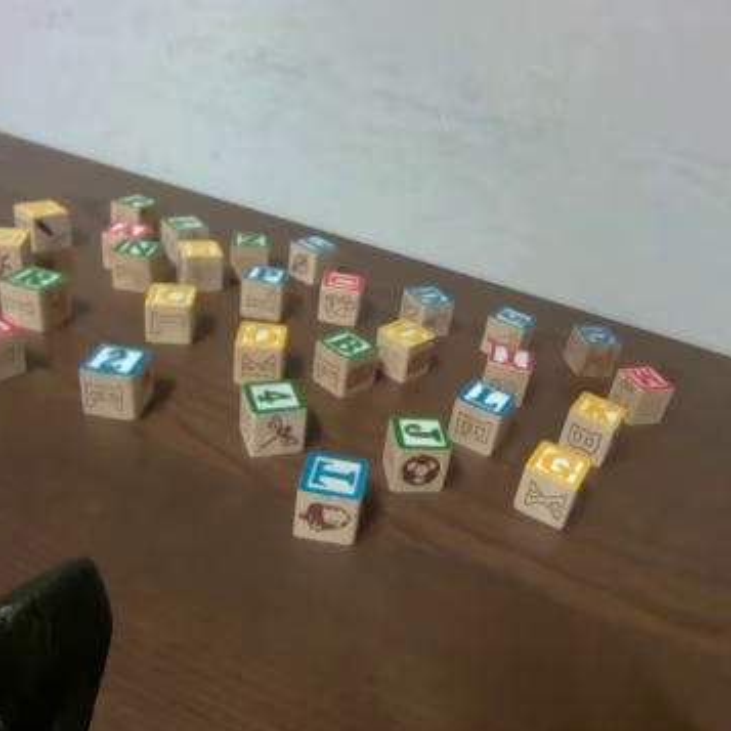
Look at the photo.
- Answer right or left: which side of the yellow-faced cube at (553,474) is the gripper on in the image?
= left
- The yellow-faced cube at (553,474): which way does the blue-edged cube at (336,474) have to move to get there, right or left?
= right
- Will the fingertips stop short of the yellow-faced cube at (553,474) if the gripper is pushed forward 50 cm? Write 1 for yes and 0 for no.
= 0
